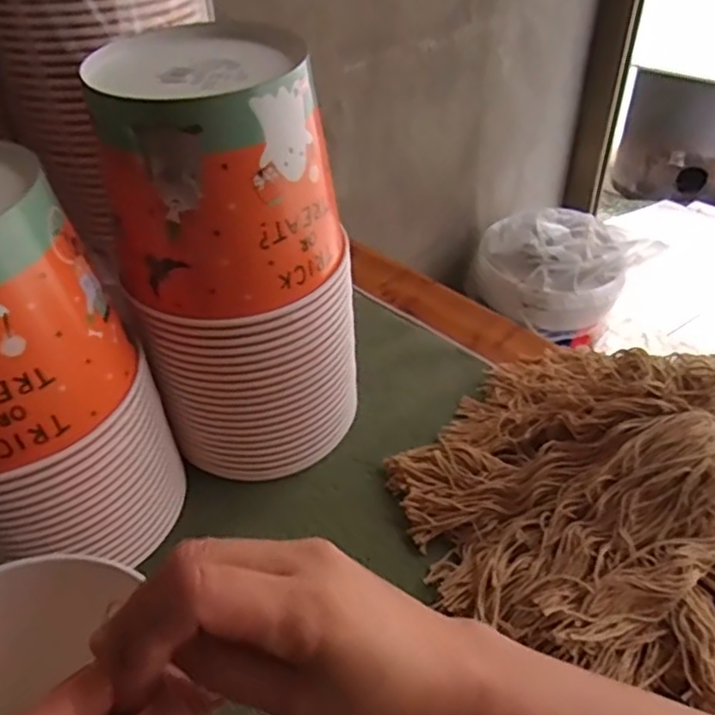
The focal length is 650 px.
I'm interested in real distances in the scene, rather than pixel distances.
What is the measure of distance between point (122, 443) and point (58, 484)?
43mm

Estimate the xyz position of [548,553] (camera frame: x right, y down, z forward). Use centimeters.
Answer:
(12.1, 12.4, 41.0)

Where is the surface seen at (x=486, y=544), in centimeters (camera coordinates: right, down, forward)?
(8.7, 12.6, 43.7)

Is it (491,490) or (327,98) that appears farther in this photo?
(327,98)

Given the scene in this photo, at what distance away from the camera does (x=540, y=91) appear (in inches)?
54.79

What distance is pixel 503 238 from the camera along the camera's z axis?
1.306m

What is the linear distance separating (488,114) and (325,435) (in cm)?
102.0

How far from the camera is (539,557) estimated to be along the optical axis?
410 millimetres

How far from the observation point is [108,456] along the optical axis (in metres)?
0.399

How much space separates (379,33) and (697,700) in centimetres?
99.8

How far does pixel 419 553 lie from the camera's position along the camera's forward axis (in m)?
0.454

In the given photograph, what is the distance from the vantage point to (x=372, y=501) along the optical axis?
1.602 feet

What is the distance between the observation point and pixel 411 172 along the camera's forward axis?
126.2cm

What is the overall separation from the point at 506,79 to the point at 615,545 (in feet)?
3.730

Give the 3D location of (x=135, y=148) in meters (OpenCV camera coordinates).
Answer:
(-0.120, -0.113, 0.353)

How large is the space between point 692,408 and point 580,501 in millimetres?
100

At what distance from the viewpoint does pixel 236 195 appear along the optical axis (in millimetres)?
367

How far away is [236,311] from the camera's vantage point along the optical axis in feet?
1.352

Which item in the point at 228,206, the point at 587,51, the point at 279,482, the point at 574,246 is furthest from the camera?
the point at 587,51

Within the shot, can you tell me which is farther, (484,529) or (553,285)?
(553,285)

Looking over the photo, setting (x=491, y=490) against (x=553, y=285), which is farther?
(x=553, y=285)

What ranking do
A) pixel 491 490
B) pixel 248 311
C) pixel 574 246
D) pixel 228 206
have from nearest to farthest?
1. pixel 228 206
2. pixel 248 311
3. pixel 491 490
4. pixel 574 246

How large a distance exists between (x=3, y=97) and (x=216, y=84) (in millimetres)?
208
